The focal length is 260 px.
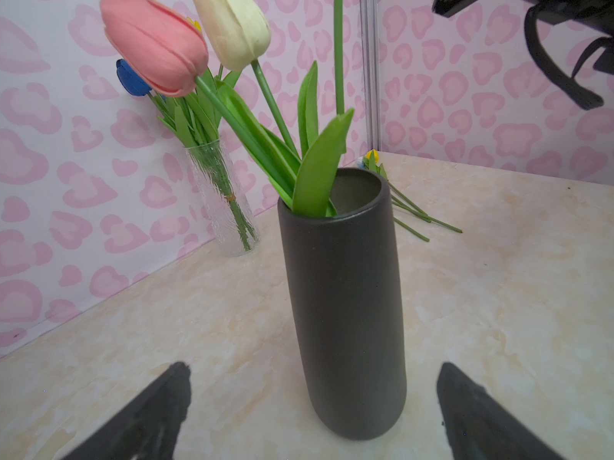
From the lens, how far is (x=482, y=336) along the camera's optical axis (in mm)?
285

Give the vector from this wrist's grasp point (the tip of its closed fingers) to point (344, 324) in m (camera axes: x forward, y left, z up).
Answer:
(0.066, -0.023, -0.004)

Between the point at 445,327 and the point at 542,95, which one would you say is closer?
the point at 445,327

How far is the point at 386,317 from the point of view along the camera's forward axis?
0.550 feet

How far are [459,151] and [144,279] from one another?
797 millimetres

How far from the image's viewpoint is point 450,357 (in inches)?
10.77

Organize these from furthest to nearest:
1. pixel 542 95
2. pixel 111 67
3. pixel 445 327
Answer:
pixel 542 95 → pixel 111 67 → pixel 445 327

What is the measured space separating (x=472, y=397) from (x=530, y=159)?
0.710m

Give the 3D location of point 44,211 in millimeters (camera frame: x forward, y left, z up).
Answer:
(415, 418, 28)

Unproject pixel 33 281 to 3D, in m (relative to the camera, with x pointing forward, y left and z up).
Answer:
(0.430, 0.450, -0.080)

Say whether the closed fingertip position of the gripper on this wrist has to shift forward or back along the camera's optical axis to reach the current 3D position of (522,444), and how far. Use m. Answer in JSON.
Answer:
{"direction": "back", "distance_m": 0.035}

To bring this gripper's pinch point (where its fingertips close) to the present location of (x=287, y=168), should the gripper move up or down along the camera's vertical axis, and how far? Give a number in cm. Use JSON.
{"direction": "up", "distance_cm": 8.4}

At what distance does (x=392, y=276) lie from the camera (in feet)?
0.530

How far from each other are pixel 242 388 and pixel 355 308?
0.691ft

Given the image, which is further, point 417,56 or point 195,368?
point 417,56

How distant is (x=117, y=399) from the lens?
31.1 cm

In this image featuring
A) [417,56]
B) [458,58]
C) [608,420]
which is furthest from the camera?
[417,56]

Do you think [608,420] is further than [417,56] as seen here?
No

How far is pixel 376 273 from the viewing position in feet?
0.491

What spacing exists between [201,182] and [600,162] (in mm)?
762

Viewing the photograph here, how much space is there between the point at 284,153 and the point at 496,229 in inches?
16.54

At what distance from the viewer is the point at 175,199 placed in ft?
1.744

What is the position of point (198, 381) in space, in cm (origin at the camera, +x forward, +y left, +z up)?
(31.0, 12.9, -16.9)

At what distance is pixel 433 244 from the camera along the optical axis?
42.2 centimetres

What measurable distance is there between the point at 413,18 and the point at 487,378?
737mm

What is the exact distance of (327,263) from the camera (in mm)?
142

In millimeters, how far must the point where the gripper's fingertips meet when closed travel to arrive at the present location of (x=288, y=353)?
240
